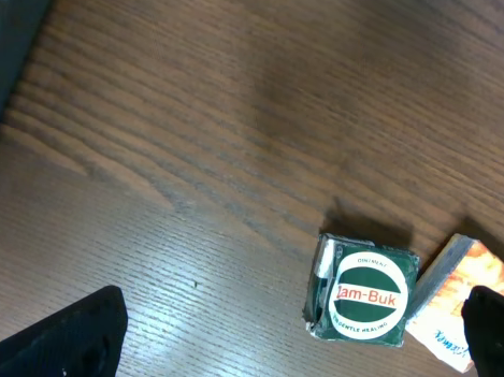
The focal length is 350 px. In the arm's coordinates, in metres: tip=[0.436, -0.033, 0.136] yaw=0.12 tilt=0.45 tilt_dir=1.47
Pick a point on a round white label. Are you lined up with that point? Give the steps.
Round white label: pixel (363, 291)
Going straight down, the gripper lands at: (267, 229)
Gap right in the image ≈ 0.058 m
Gap up in the image ≈ -0.035 m
Image right, in the arm's axes = (cos(yaw), sin(yaw)) = (cos(0.12), sin(0.12)) = (0.993, 0.120)
Image up, in the arm's axes = (-sin(yaw), cos(yaw)) = (-0.120, 0.993)
Move = gap right · image right + gap up · image up = 0.058 · (0.993, 0.120) + (-0.035) · (-0.120, 0.993) = (0.062, -0.028) m
New position = tip + move = (0.436, -0.033) + (0.062, -0.028) = (0.498, -0.061) m
Distance to move = √(0.062² + (-0.028)²) = 0.068 m
Lined up (within 0.02 m)? 0.068 ≥ 0.02, so no
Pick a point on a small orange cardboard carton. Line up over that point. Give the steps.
Small orange cardboard carton: pixel (464, 278)
Going straight down, the gripper lands at: (267, 229)
Gap right in the image ≈ 0.124 m
Gap up in the image ≈ -0.028 m
Image right, in the arm's axes = (cos(yaw), sin(yaw)) = (cos(0.12), sin(0.12)) = (0.993, 0.120)
Image up, in the arm's axes = (-sin(yaw), cos(yaw)) = (-0.120, 0.993)
Move = gap right · image right + gap up · image up = 0.124 · (0.993, 0.120) + (-0.028) · (-0.120, 0.993) = (0.126, -0.013) m
New position = tip + move = (0.436, -0.033) + (0.126, -0.013) = (0.562, -0.046) m
Distance to move = √(0.126² + (-0.013)²) = 0.127 m
Lined up already (within 0.02 m)? 0.127 ≥ 0.02, so no
